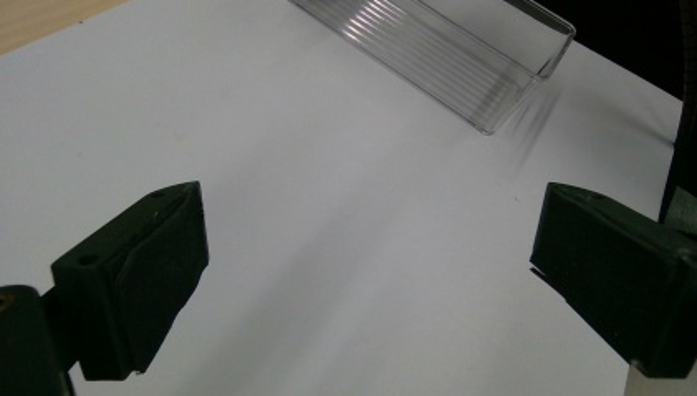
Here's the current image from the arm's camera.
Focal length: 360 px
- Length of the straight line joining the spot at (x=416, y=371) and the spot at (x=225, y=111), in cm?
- 23.5 cm.
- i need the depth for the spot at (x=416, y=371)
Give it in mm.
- 224 mm.
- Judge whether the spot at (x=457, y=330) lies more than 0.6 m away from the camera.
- No.
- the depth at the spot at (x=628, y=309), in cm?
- 7.1 cm.
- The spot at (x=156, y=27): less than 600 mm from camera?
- Yes.
